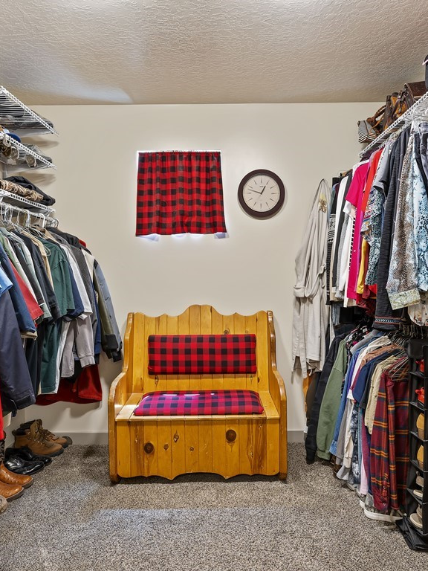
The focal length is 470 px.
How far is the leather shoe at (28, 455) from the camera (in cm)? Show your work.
Opposite edges: (4, 454), (51, 459)
Real size parallel to the image plane ≈ 30.6 cm
Apparent size = √((51 - 4)² + (459 - 454)²) = 47 px
Distance from the camera = focal length · real size / apparent size = 470 · 30.6 / 47 = 306.0 cm
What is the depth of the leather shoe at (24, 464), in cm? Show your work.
Opposite edges: (4, 460), (44, 468)
Real size parallel to the image plane ≈ 24.7 cm
Apparent size = √((44 - 4)² + (468 - 460)²) = 41 px
Distance from the camera = focal length · real size / apparent size = 470 · 24.7 / 41 = 283.1 cm
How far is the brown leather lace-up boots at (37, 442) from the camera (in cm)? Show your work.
Opposite edges: (23, 424), (57, 456)
Real size parallel to the image plane ≈ 31.7 cm
Apparent size = √((57 - 23)² + (456 - 424)²) = 47 px
Distance from the camera = focal length · real size / apparent size = 470 · 31.7 / 47 = 317.0 cm
